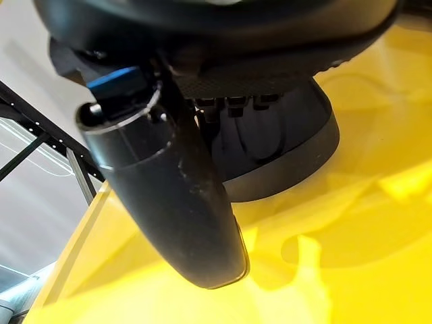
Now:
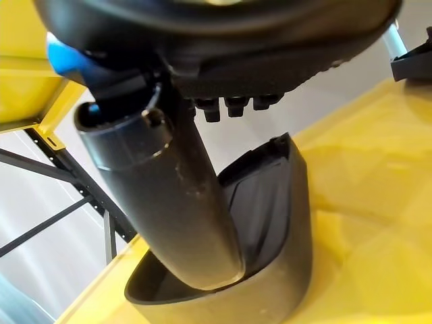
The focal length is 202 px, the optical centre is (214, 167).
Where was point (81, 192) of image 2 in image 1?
[31, 131]
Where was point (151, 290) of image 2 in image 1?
hidden
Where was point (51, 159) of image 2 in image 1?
out of view
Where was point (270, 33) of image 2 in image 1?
on the gripper
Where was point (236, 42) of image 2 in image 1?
on the gripper
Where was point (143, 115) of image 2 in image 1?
on the gripper
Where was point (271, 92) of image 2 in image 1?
on the gripper
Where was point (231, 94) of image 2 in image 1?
on the gripper
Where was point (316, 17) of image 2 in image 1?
on the gripper
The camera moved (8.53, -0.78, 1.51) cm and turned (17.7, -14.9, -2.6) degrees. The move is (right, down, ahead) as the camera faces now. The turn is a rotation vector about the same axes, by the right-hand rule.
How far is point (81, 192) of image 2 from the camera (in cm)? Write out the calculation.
Match in image 1: (31, 131)
Lens distortion: small
With the camera's turn undone = (31, 131) rotated by (-17.7, 14.9, 2.6) degrees = (111, 189)
Shift in x = 111 - 81 = 30 px
Pixels from centre = 111 - 214 = -103 px
Depth = (focal length * move right - pixels from centre * move ahead) / shift = (202 * 8.53 - (-103) * 1.51) / 30 = (1723.06 - (-155.53)) / 30 = 1878.59 / 30 = 62.6 cm
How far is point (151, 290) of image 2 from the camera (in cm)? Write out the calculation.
Match in image 1: hidden, so can't triangulate
Depth by eye ≈ 15.9 cm
